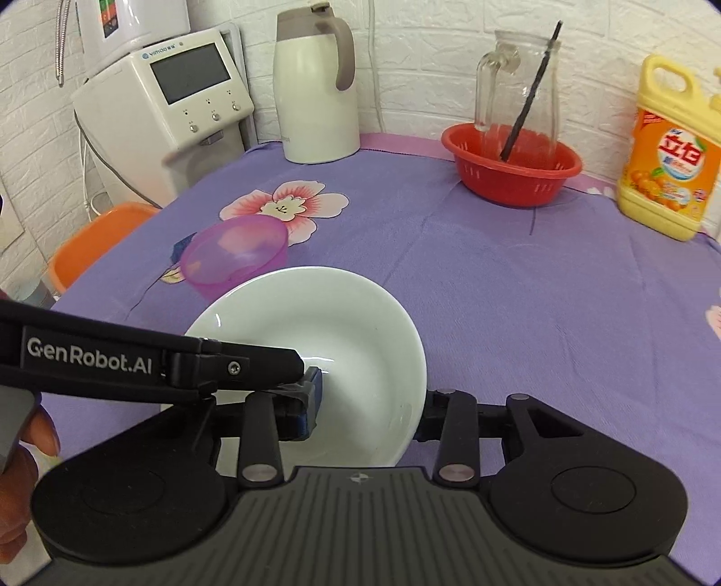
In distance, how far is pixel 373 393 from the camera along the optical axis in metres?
0.131

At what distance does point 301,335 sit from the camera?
14.6cm

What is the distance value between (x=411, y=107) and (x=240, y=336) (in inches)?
19.80

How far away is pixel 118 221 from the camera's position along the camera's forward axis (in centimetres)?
64.8

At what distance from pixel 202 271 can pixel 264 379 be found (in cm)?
21.2

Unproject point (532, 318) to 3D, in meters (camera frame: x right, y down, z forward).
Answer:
(0.135, 0.021, 0.242)

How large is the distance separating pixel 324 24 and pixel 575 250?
17.13 inches

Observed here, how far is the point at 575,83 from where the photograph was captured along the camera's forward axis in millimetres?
342

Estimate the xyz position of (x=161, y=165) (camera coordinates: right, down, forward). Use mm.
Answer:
(-372, -237, 514)

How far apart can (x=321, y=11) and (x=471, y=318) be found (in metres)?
0.453

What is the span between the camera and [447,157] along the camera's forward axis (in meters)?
0.474

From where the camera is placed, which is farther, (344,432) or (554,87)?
(554,87)

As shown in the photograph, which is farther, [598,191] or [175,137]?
[175,137]

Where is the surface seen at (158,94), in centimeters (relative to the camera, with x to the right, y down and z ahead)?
(-34.4, -33.7, 41.9)

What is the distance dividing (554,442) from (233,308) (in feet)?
0.418

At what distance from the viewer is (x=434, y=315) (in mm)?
253

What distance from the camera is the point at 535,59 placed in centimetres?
26.2

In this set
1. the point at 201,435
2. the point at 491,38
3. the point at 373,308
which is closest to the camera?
the point at 201,435

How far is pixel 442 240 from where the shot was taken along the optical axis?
323mm

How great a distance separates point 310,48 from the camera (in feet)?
1.241

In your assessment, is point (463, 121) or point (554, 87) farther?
point (463, 121)

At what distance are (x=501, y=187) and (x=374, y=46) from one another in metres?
0.331

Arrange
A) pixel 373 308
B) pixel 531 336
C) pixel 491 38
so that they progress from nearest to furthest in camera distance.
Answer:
1. pixel 373 308
2. pixel 531 336
3. pixel 491 38
